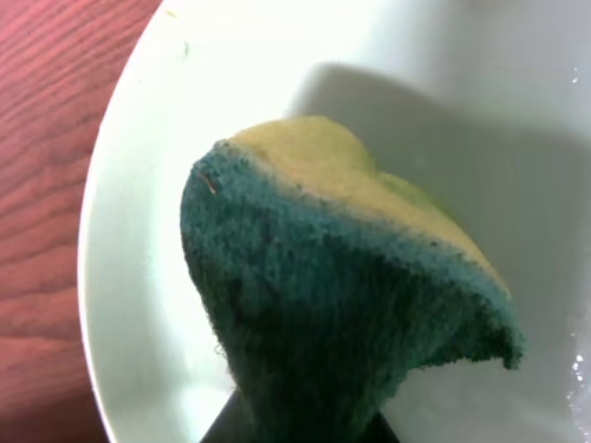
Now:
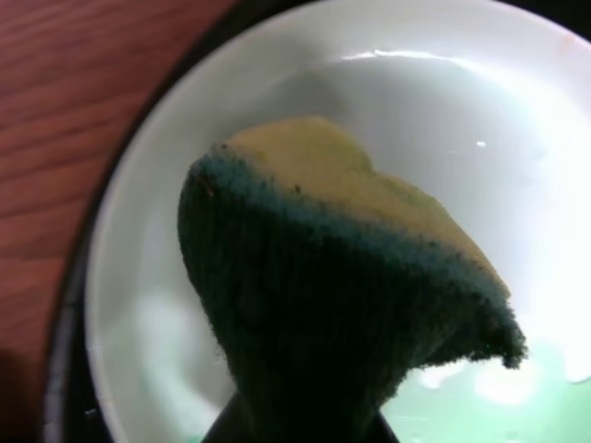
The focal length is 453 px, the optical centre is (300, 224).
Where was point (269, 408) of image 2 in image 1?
on the gripper
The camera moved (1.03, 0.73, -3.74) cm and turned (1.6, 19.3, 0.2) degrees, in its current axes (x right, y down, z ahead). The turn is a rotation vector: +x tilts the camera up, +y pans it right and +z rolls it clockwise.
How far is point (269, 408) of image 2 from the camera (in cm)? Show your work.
Match in image 1: it moves with the camera, so can't triangulate
Estimated depth ≈ 6.2 cm
